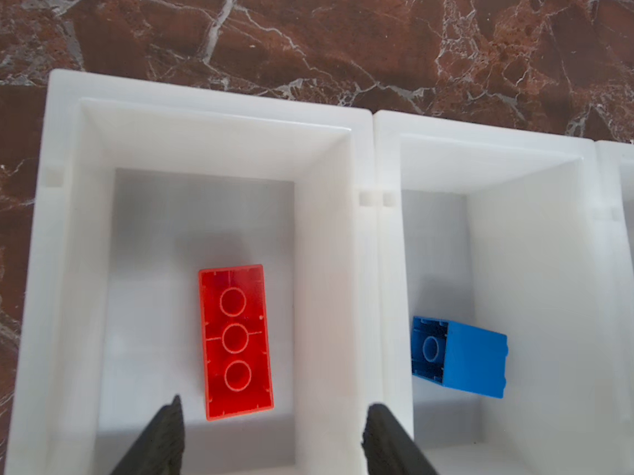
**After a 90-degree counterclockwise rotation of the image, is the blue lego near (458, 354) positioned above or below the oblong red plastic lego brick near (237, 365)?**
above

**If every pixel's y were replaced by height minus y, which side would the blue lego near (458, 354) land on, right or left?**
right

